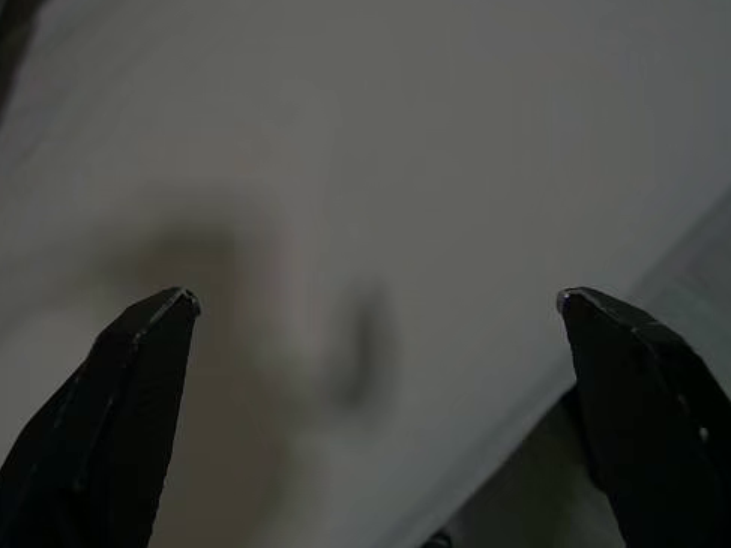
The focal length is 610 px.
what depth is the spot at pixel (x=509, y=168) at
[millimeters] 275
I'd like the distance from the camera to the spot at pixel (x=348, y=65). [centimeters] 27.7
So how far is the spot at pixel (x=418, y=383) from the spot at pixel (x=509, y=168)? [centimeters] 10.3
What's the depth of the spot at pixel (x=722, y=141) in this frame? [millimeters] 285
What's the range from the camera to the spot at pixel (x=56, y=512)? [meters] 0.066
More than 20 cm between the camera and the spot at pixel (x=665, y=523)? No
